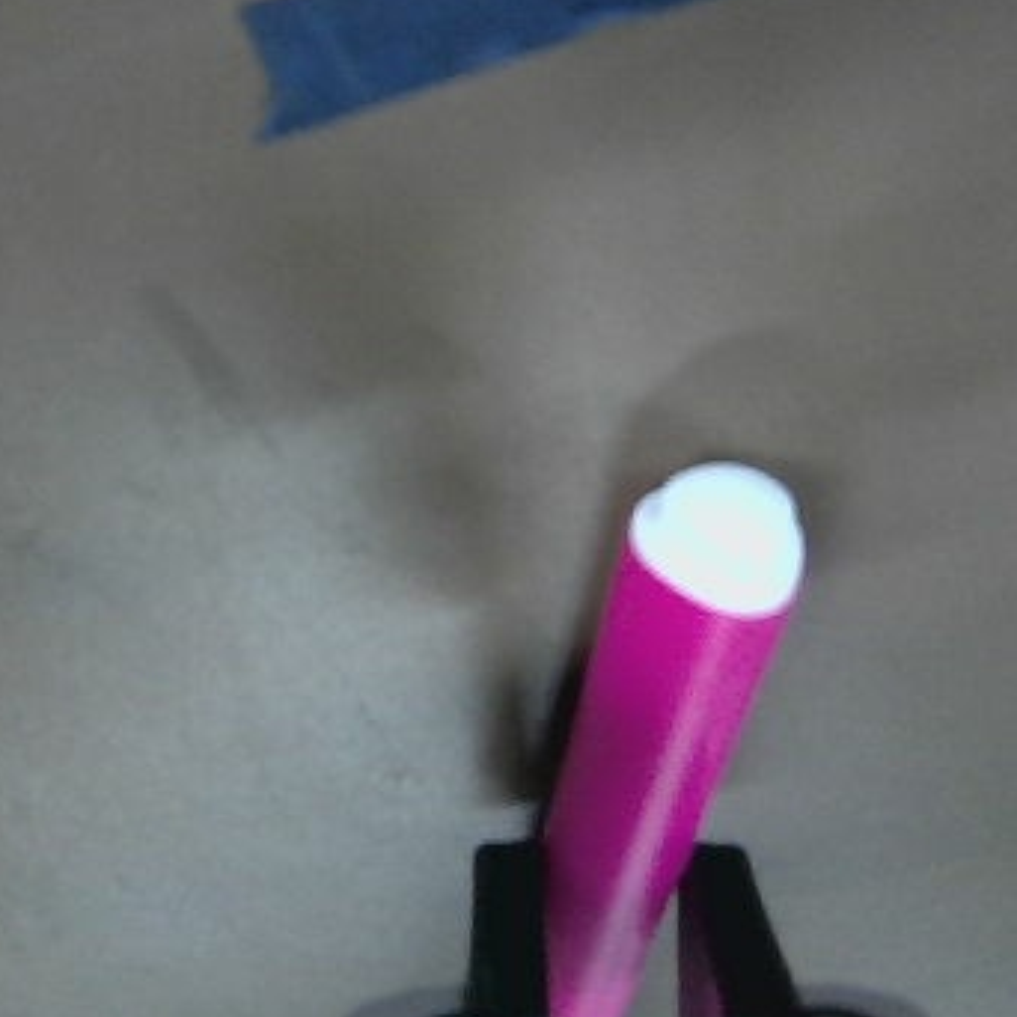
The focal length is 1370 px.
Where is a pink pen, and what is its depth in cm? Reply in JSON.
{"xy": [703, 584], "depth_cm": 12.0}
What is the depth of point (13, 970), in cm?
17.3
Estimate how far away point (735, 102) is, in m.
0.101
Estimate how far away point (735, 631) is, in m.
0.122
